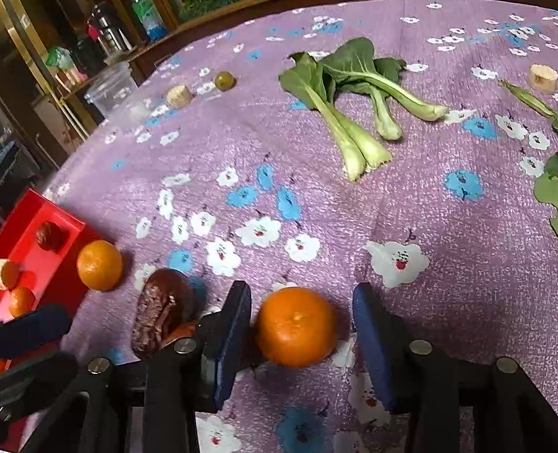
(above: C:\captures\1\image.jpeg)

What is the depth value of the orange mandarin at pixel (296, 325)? 4.2 inches.
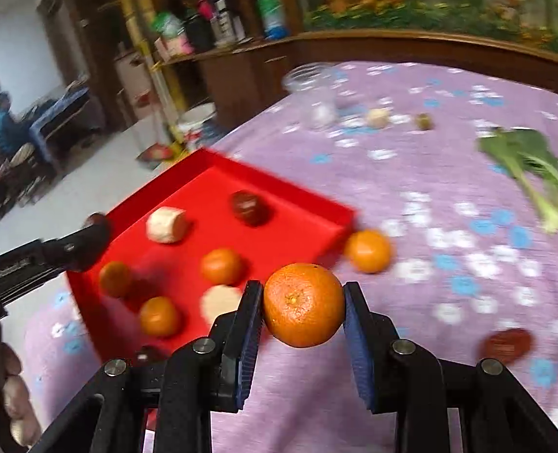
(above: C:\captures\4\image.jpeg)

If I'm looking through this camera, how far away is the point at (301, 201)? 11.4 inches.
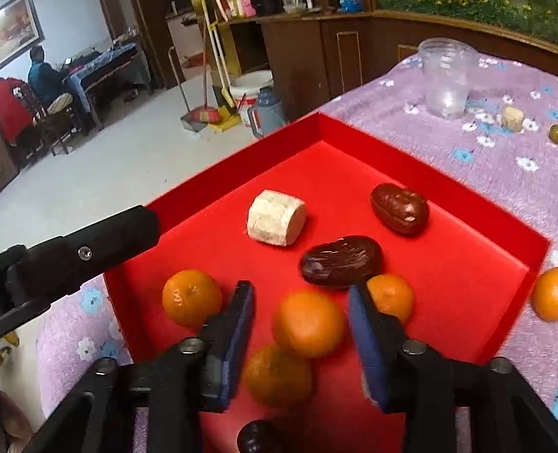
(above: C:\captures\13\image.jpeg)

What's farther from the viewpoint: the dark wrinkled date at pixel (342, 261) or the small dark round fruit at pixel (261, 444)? The dark wrinkled date.
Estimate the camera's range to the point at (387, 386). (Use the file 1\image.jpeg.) 2.7 inches.
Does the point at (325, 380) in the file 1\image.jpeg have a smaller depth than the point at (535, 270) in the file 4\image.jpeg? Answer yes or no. Yes.
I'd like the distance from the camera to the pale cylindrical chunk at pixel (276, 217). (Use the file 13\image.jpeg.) 7.6 inches.
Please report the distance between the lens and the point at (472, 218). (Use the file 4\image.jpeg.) 9.4 inches.
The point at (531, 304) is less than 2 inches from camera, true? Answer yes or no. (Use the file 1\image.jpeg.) No.
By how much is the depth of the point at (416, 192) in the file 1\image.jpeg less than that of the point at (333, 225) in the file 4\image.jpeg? 5.2 inches.
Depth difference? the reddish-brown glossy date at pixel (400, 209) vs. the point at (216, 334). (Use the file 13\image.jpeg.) 3.9 inches.
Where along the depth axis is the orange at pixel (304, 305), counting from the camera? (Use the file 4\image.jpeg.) 4.0 inches.
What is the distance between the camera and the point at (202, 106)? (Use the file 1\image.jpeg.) 12.5 inches.
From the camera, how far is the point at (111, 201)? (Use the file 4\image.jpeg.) 79.0 inches.
